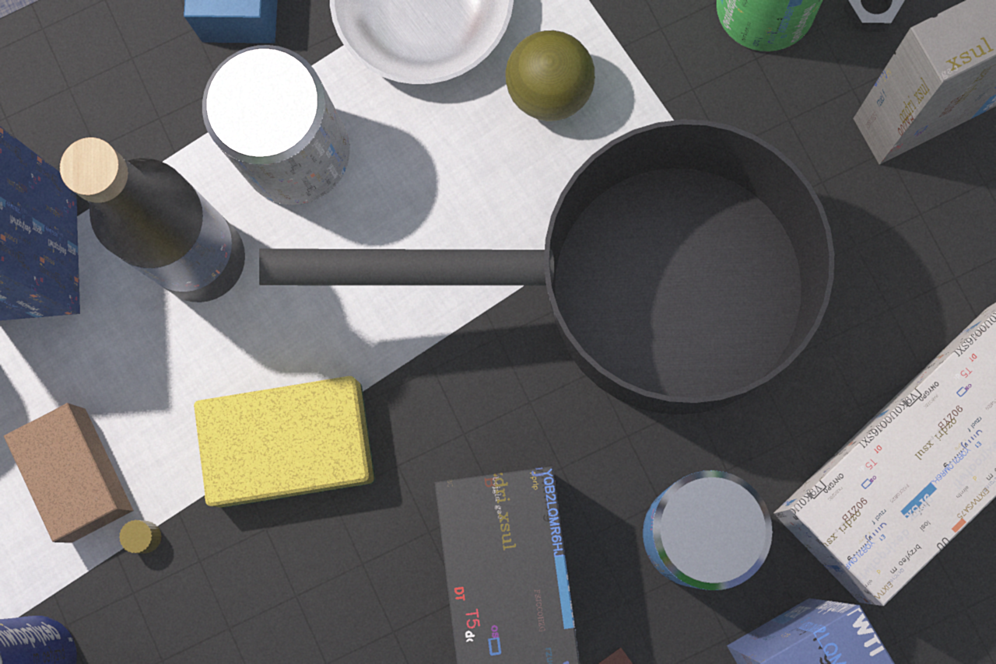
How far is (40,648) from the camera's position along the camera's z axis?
0.89m

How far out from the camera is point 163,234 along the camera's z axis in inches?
32.87

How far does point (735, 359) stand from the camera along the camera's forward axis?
95.6 centimetres

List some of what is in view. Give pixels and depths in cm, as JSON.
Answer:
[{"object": "pot", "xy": [648, 266], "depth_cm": 96.8}, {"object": "sponge", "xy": [284, 442], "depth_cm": 93.1}]

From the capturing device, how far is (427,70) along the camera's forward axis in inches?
38.93

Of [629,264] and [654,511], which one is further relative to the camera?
[629,264]

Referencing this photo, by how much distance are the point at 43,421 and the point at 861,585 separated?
0.51m

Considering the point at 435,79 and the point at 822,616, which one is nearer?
the point at 822,616

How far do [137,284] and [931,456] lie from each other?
1.693ft

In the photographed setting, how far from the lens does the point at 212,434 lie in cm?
93.4

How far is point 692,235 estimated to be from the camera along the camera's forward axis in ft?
3.18

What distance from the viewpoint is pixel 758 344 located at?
37.68 inches

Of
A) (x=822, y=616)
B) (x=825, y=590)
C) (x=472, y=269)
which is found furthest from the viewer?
(x=825, y=590)

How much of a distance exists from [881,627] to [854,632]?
6.86 inches

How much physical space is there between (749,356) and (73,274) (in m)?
0.44

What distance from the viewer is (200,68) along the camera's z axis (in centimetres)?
100.9

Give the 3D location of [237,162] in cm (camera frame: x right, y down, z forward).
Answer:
(-15.7, -10.2, 89.8)

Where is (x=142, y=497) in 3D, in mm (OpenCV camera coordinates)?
(-230, 107, 965)
